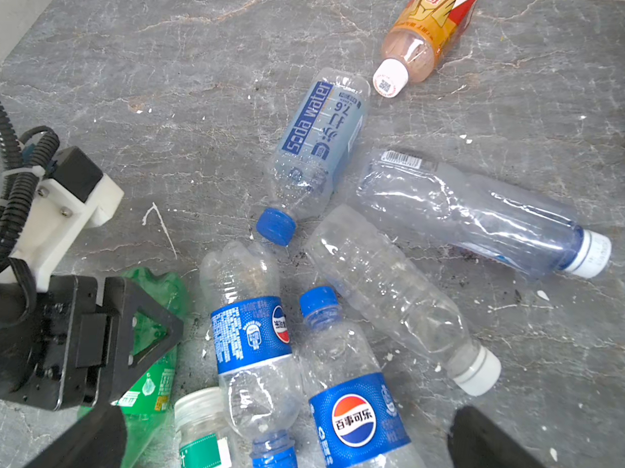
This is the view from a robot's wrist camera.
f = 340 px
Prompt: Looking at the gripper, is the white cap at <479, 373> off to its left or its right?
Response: Right.

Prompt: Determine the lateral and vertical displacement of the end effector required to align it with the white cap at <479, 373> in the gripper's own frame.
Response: Right by 5.3in; down by 4.0in.

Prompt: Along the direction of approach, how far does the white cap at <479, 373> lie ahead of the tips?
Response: 4.0in.

